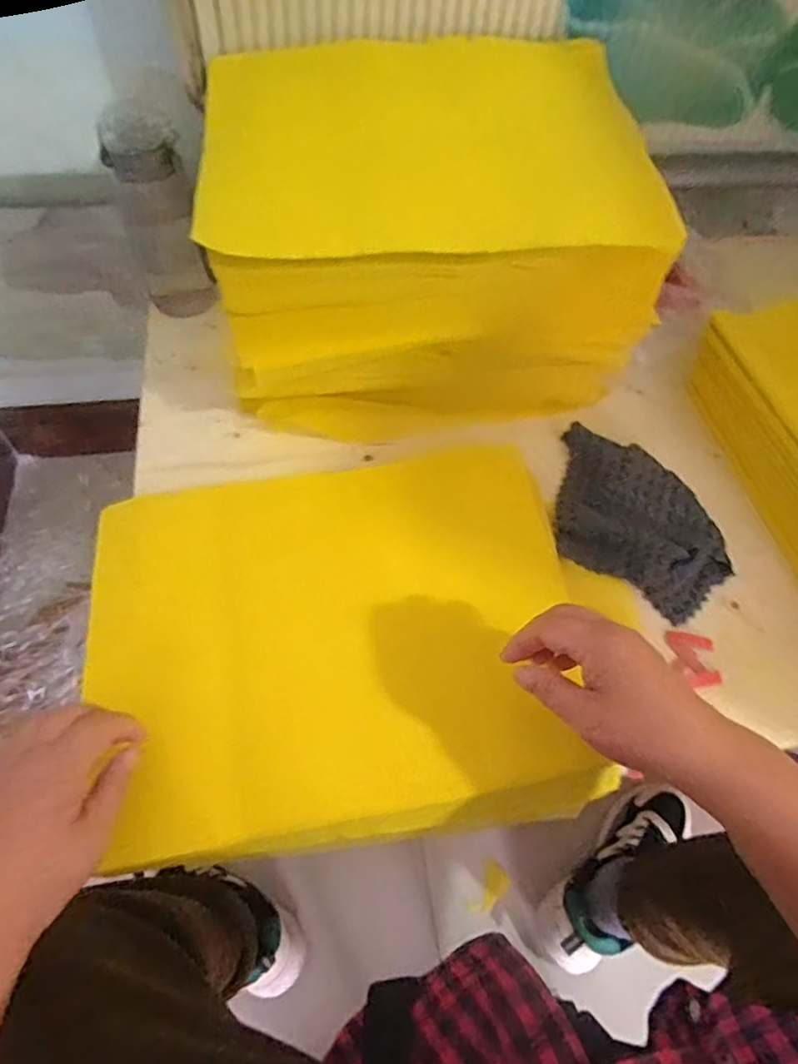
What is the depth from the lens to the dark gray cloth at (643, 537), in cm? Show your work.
Opposite edges: (565, 470), (734, 576)
Real size across the view ≈ 18.0 cm
Apparent size = √((734 − 565)² + (576 − 470)²) = 199 px
Focal length ≈ 600 px
Depth = focal length × real size / apparent size = 600 × 18.0 / 199 = 54.3 cm
